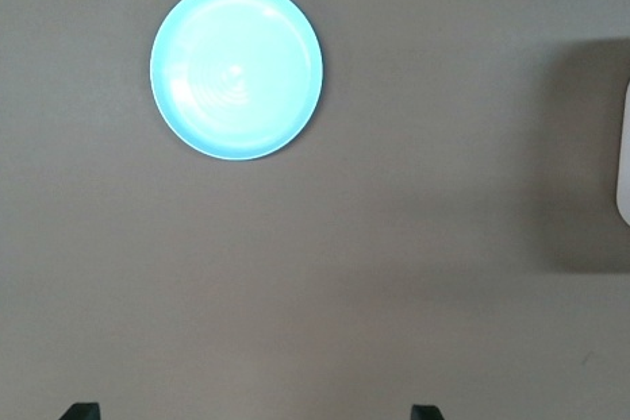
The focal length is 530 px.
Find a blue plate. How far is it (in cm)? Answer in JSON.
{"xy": [237, 61], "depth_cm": 56.5}
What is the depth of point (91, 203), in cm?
60.8
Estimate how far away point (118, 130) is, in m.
0.591
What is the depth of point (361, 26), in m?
0.560
